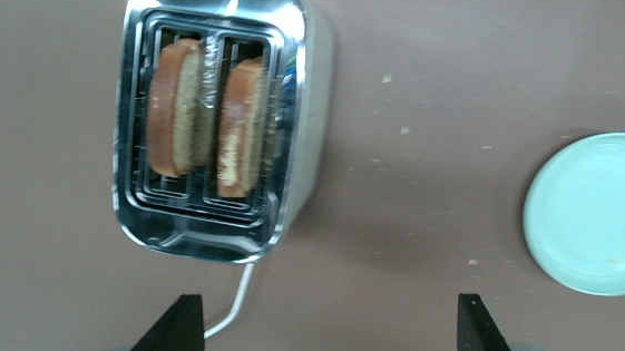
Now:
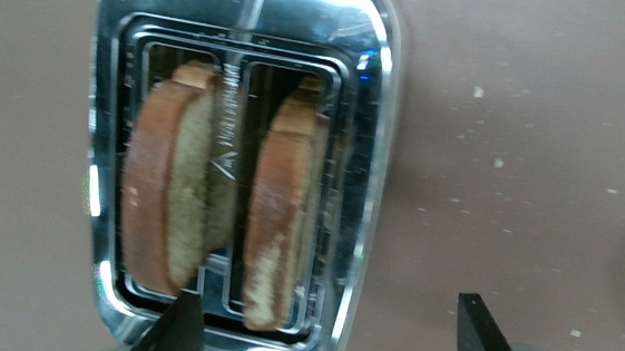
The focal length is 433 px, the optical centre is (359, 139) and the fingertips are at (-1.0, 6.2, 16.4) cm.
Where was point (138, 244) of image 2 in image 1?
[156, 133]
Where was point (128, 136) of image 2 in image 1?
[143, 86]
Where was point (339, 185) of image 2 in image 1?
[278, 110]
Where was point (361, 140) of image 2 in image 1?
[291, 80]
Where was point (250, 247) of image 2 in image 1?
[222, 131]
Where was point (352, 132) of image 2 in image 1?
[285, 75]
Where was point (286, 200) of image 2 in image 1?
[243, 101]
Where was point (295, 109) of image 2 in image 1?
[249, 63]
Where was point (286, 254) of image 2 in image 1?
[244, 132]
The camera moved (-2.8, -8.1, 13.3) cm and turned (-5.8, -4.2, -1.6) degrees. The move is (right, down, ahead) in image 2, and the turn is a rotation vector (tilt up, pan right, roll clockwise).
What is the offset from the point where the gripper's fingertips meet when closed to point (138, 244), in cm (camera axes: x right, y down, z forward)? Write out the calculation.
Match in image 1: (156, 133)
Lens distortion: small
Without the rotation = (156, 133) rotated by (5.8, 4.2, 1.6) degrees = (193, 85)
Disparity in y = 85 - 244 = -159 px
Pixels from centre = 85 - 139 = -54 px
Depth = (focal length · move down - pixels from centre · move ahead) / disparity = (433 · (-8.1) - (-54) · 13.3) / (-159) = (-3507.3 - (-718.2)) / (-159) = -2789.1 / (-159) = 17.5 cm
Right of the camera = (x - centre x) · depth / focal length = (138 - 359) · 17.5 / 433 = -8.9 cm
Down from the camera = (y - centre y) · depth / focal length = (244 - 139) · 17.5 / 433 = 4.2 cm
Offset = (right, down, depth) - fingertips = (-8.9, 4.2, 17.5) - (-1.0, 6.2, 16.4) = (-7.9, -2.0, 1.1) cm
Between the fingers? no
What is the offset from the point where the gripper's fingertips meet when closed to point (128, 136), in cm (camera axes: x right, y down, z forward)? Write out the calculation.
Match in image 1: (143, 86)
Lens distortion: small
Without the rotation = (143, 86) rotated by (5.8, 4.2, 1.6) degrees = (180, 38)
Disparity in y = 38 - 136 = -98 px
Pixels from centre = 38 - 139 = -101 px
Depth = (focal length · move down - pixels from centre · move ahead) / disparity = (433 · (-8.1) - (-101) · 13.3) / (-98) = (-3507.3 - (-1343.3)) / (-98) = -2164 / (-98) = 22.1 cm
Right of the camera = (x - centre x) · depth / focal length = (128 - 359) · 22.1 / 433 = -11.8 cm
Down from the camera = (y - centre y) · depth / focal length = (136 - 139) · 22.1 / 433 = -0.2 cm
Offset = (right, down, depth) - fingertips = (-11.8, -0.2, 22.1) - (-1.0, 6.2, 16.4) = (-10.8, -6.4, 5.7) cm
Between the fingers? no
